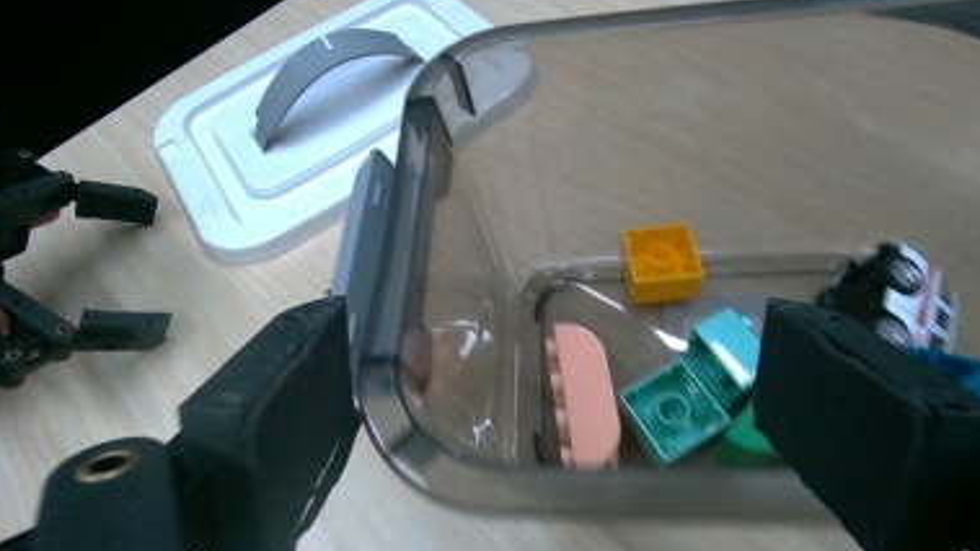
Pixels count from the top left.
Measuring horizontal pixel position from the image's left edge, is the yellow brick near column 663, row 262 farther from that edge than the small toy car near column 898, row 296? -> no
After flipping this image so left swaps with right, is the yellow brick near column 663, row 262 on the left or right? -> left
